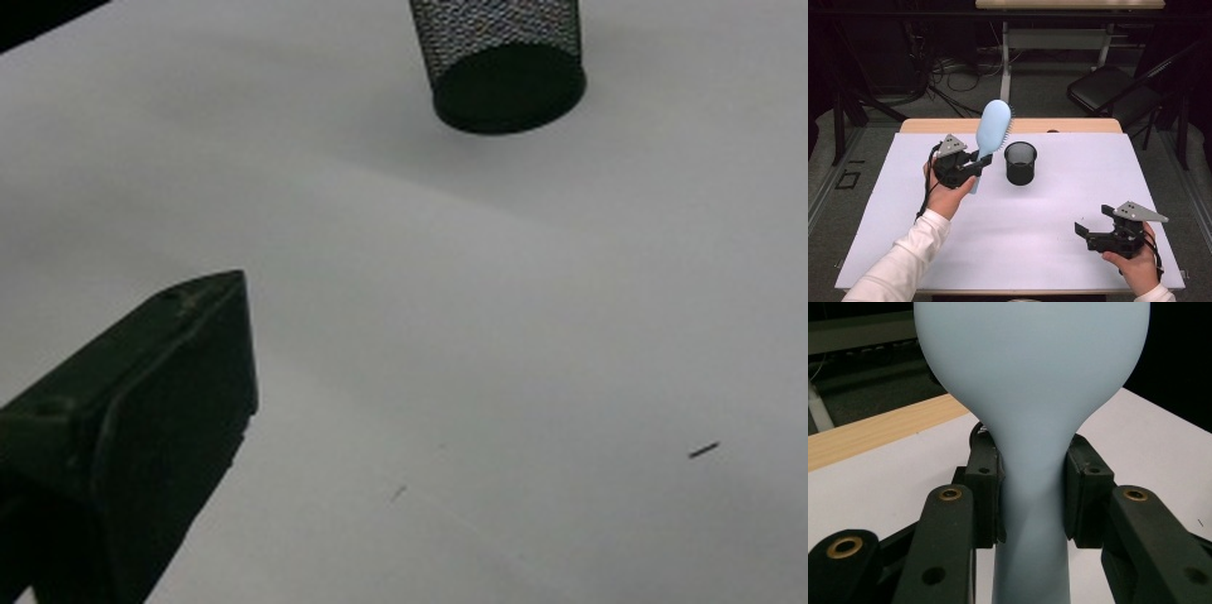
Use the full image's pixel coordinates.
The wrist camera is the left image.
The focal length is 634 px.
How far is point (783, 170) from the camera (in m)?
0.26
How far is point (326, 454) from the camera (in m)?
0.21
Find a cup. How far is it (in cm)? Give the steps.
Pixel: (498, 24)
Edge pixels: (416, 23), (575, 10)
Size in the image = sqrt((575 - 416)**2 + (23 - 10)**2) = 160 px
Physical size ~ 7.3 cm
Distance from the camera = focal length * physical size / size in the image = 634 * 7.3 / 160 = 28.9 cm
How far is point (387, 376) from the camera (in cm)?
22.3
